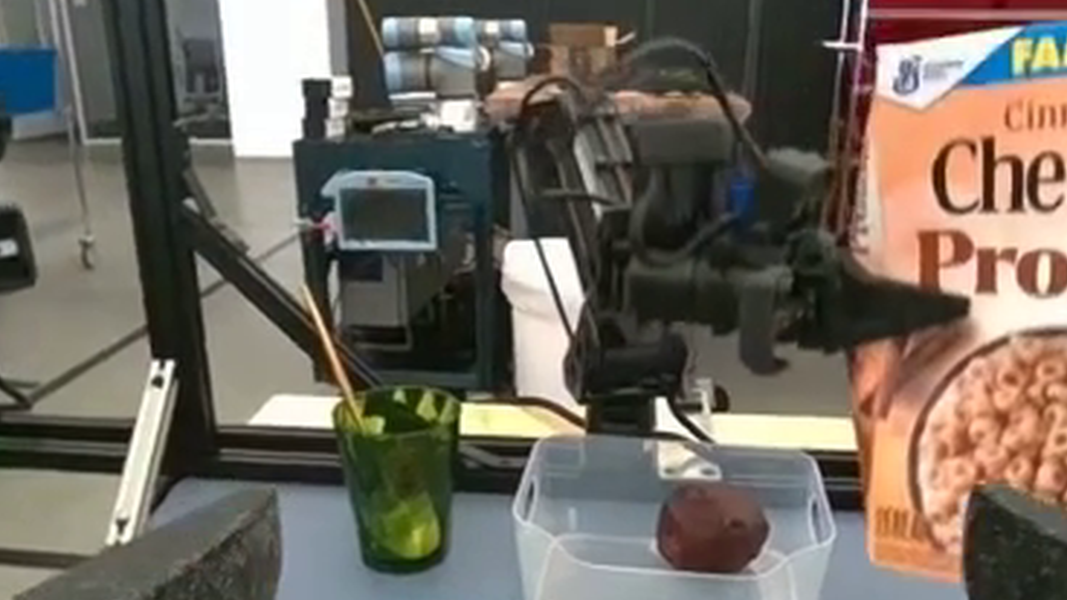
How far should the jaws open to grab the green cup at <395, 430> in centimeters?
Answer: about 7.3 cm
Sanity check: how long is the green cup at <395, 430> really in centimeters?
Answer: about 13.2 cm
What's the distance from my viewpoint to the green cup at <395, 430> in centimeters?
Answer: about 67.9 cm
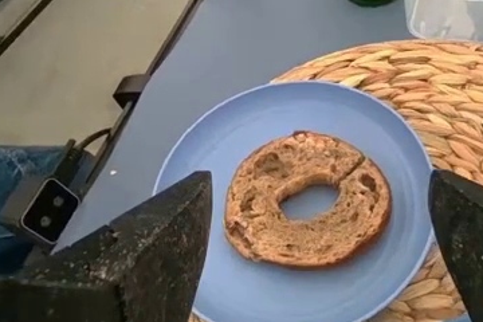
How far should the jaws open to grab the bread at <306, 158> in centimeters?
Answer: about 11.2 cm
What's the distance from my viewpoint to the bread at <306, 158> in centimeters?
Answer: about 31.4 cm
